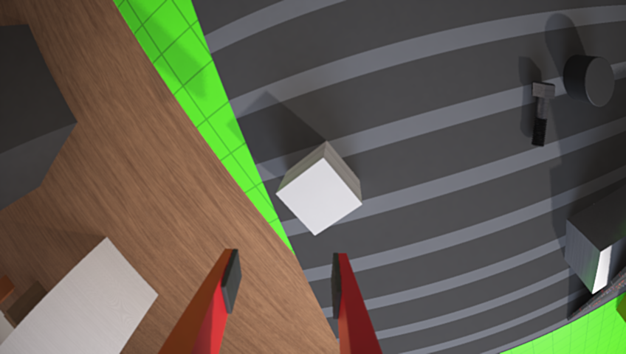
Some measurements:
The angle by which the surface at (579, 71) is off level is 90 deg.
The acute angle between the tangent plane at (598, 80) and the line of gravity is 90 deg.
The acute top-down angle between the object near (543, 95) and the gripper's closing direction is 84 deg.
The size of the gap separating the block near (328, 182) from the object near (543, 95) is 12 centimetres.
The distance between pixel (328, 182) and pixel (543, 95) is 15 centimetres.
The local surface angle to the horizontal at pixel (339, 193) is 0 deg.
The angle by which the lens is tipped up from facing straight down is 23 deg.
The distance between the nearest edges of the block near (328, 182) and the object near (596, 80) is 16 centimetres.
